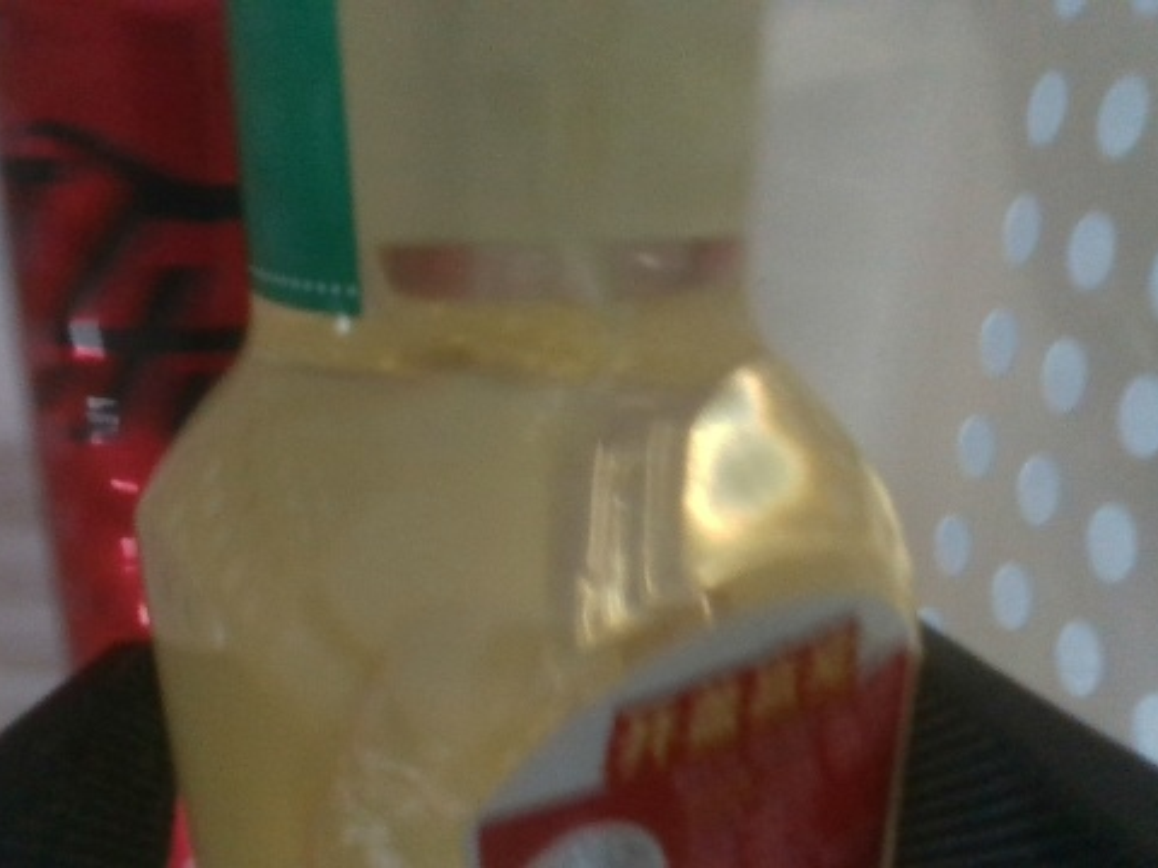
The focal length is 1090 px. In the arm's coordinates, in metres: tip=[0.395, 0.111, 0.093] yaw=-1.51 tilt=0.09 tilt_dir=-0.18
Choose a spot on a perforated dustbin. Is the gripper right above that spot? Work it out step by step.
Perforated dustbin: pixel (1132, 317)
Going straight down, the gripper lands at: (515, 718)
Offset right in the image ≈ 0.110 m
Offset up in the image ≈ 0.027 m
Image right, in the arm's axes = (cos(yaw), sin(yaw)) = (cos(-1.51), sin(-1.51)) = (0.061, -0.998)
Image up, in the arm's axes = (-sin(yaw), cos(yaw)) = (0.998, 0.061)
Move = offset right × image right + offset up × image up = 0.110 × (0.061, -0.998) + 0.027 × (0.998, 0.061) = (0.034, -0.108) m
Goal = tip + move = (0.395, 0.111) + (0.034, -0.108) = (0.429, 0.003) m
Distance to move = √(0.034² + (-0.108)²) = 0.113 m
Lined up (within 0.02 m)? 0.113 ≥ 0.02, so no
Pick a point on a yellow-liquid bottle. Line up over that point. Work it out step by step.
Yellow-liquid bottle: pixel (529, 485)
Going straight down, the gripper lands at: (515, 718)
Offset right in the image ≈ 0.004 m
Offset up in the image ≈ 0.013 m
Image right, in the arm's axes = (cos(yaw), sin(yaw)) = (cos(-1.51), sin(-1.51)) = (0.061, -0.998)
Image up, in the arm's axes = (-sin(yaw), cos(yaw)) = (0.998, 0.061)
Move = offset right × image right + offset up × image up = 0.004 × (0.061, -0.998) + 0.013 × (0.998, 0.061) = (0.013, -0.003) m
Goal = tip + move = (0.395, 0.111) + (0.013, -0.003) = (0.408, 0.108) m
Distance to move = √(0.013² + (-0.003)²) = 0.013 m
Lined up to begin with (within 0.02 m)? 0.013 < 0.02, so yes
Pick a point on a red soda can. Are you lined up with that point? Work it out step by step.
Red soda can: pixel (107, 290)
Going straight down, the gripper lands at: (515, 718)
Offset right in the image ≈ -0.068 m
Offset up in the image ≈ 0.036 m
Image right, in the arm's axes = (cos(yaw), sin(yaw)) = (cos(-1.51), sin(-1.51)) = (0.061, -0.998)
Image up, in the arm's axes = (-sin(yaw), cos(yaw)) = (0.998, 0.061)
Move = offset right × image right + offset up × image up = -0.068 × (0.061, -0.998) + 0.036 × (0.998, 0.061) = (0.032, 0.070) m
Goal = tip + move = (0.395, 0.111) + (0.032, 0.070) = (0.427, 0.181) m
Distance to move = √(0.032² + 0.070²) = 0.077 m
Lined up (within 0.02 m)? 0.077 ≥ 0.02, so no
